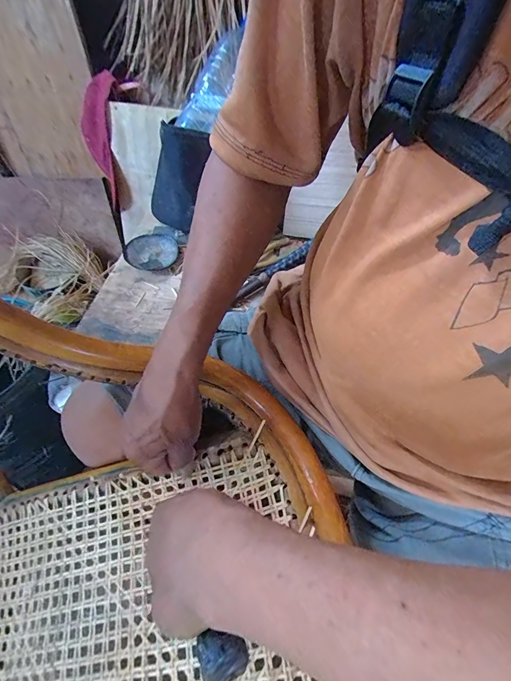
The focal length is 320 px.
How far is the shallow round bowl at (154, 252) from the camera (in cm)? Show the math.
Opposite edges: (123, 252), (179, 252)
Physical size ≈ 10.7 cm
Size in pixels = 179 - 123 = 56 px
Distance from the camera = focal length * physical size / size in pixels = 320 * 10.7 / 56 = 61.1 cm
